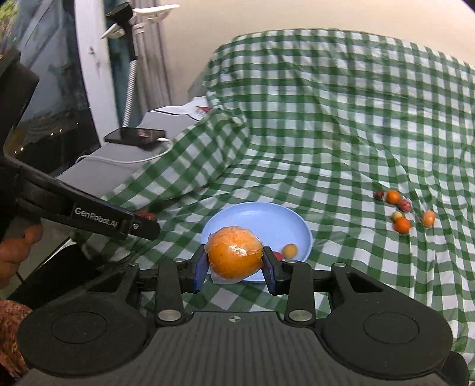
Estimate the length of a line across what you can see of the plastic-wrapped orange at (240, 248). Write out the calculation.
Real size ≈ 3.3 cm
Edges: (210, 265), (258, 239)
Size in pixels = sqrt((258 - 210)^2 + (265 - 239)^2) = 55 px
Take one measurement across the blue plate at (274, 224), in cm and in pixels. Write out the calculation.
Real size ≈ 19.7 cm
Edges: (210, 218), (311, 236)
Size in pixels = sqrt((311 - 210)^2 + (236 - 218)^2) = 103 px
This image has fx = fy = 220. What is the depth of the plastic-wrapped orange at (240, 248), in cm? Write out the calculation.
Depth = focal length * real size / size in pixels = 220 * 3.3 / 55 = 13.2 cm
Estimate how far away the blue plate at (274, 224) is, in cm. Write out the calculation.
Depth = focal length * real size / size in pixels = 220 * 19.7 / 103 = 42.1 cm
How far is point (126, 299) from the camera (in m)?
0.063
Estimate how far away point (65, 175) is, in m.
0.345
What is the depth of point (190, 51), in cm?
92.1
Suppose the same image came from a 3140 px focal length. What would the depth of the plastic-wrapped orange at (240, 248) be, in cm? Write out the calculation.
Depth = focal length * real size / size in pixels = 3140 * 3.3 / 55 = 188.4 cm
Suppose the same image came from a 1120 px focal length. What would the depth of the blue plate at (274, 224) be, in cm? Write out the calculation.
Depth = focal length * real size / size in pixels = 1120 * 19.7 / 103 = 214.2 cm
